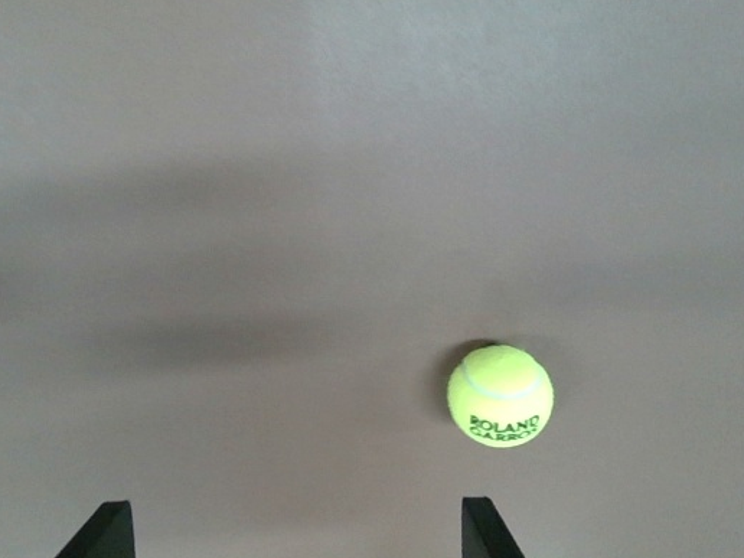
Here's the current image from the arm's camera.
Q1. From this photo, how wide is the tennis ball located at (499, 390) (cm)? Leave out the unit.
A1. 6.9

